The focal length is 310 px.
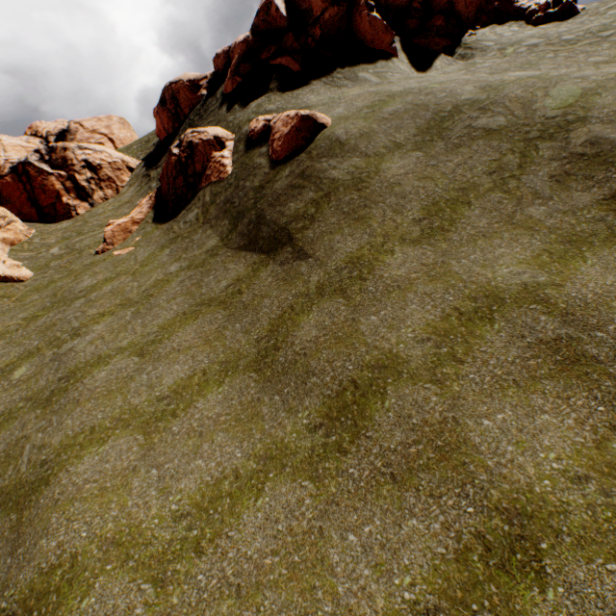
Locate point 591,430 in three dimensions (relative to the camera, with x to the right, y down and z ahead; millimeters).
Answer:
(4817, 2086, 5234)

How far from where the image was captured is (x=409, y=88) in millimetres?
14695

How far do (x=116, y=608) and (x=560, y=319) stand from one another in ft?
31.2

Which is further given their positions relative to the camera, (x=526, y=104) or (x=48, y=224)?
(x=48, y=224)

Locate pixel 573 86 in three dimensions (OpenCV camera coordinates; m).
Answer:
(9.47, -7.92, 11.00)

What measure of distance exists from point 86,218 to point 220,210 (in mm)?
16003

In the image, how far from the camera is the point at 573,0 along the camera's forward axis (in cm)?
2081

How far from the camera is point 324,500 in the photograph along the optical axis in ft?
17.9

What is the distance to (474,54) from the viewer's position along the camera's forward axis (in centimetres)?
2012

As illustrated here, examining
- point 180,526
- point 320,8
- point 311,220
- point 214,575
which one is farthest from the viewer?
point 320,8

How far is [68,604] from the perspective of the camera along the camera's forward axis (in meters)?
5.00

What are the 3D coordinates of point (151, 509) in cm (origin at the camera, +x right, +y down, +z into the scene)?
(-307, 396, 605)

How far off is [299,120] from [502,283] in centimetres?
1068

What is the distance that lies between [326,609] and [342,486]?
1.62 metres

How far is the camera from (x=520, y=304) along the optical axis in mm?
6836

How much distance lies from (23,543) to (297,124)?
1531 cm

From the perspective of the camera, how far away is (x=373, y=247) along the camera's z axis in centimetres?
920

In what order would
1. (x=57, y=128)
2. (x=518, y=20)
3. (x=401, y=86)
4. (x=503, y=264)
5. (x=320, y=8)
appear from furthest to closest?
(x=57, y=128), (x=518, y=20), (x=320, y=8), (x=401, y=86), (x=503, y=264)

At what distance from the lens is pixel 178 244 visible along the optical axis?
14.8 m

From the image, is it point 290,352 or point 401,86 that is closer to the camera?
point 290,352

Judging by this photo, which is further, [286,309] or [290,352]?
[286,309]

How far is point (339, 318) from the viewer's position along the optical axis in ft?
26.2

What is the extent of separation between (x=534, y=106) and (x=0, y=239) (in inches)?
1160
